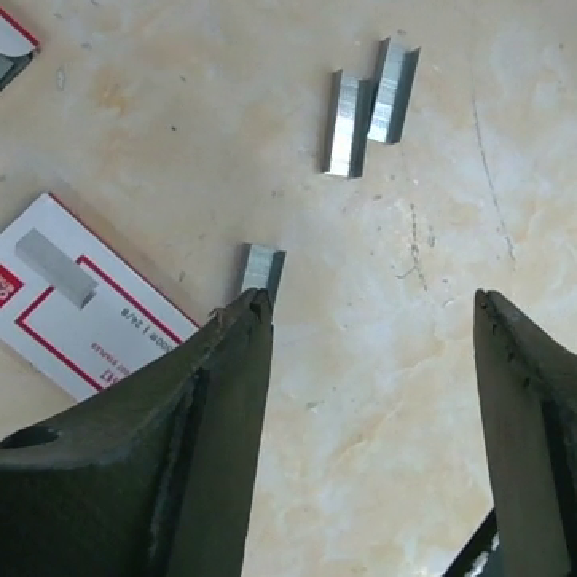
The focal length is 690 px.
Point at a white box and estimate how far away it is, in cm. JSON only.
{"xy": [90, 343], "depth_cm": 20.3}
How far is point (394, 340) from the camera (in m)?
0.25
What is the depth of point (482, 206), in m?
0.27
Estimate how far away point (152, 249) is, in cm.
22.2
